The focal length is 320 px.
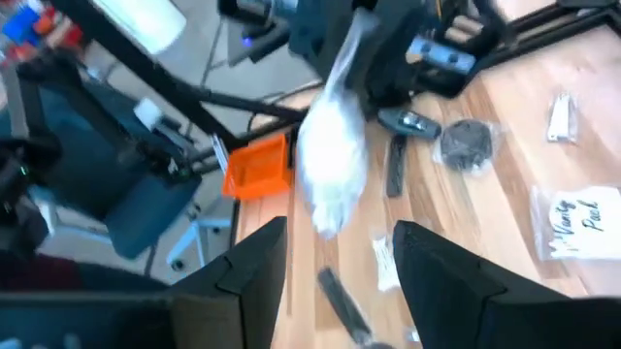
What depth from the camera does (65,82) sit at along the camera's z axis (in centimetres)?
60.2

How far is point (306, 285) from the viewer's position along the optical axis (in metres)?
0.527

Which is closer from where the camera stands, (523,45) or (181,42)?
(523,45)

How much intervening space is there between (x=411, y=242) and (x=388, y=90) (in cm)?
58.1

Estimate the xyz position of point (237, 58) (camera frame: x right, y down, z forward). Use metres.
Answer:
(-0.225, -0.359, 0.959)

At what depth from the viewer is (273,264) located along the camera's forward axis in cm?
8.4

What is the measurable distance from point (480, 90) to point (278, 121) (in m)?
0.424

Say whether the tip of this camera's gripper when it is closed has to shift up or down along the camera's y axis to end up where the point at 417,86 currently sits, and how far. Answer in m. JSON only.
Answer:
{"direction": "up", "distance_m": 0.084}

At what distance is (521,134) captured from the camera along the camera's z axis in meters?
0.479

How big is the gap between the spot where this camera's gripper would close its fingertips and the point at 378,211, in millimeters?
437

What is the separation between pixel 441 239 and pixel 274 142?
2.016ft

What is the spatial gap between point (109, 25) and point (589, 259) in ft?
2.459

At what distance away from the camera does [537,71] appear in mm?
520

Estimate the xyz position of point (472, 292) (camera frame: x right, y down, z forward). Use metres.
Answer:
(0.032, 0.023, 0.061)

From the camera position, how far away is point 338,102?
15.5 centimetres

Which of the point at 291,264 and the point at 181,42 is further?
the point at 181,42

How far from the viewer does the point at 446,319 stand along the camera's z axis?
0.071 m

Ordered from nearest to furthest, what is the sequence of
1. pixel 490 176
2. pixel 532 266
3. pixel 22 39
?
pixel 532 266, pixel 490 176, pixel 22 39

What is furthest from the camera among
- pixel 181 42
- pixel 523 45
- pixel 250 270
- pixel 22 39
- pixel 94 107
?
pixel 181 42

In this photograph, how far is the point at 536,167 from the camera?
0.445 metres

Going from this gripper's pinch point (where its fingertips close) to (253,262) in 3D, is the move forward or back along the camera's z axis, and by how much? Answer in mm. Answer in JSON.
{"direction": "back", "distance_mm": 38}

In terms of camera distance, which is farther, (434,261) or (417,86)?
(417,86)

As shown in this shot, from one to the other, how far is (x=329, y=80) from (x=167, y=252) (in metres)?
2.166

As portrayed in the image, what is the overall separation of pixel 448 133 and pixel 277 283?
51.4 centimetres

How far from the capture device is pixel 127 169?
77.8 cm

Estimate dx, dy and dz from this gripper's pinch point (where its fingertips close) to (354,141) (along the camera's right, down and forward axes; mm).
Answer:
(10, -35, 38)

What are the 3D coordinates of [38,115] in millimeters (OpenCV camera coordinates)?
(-476, -106, 544)
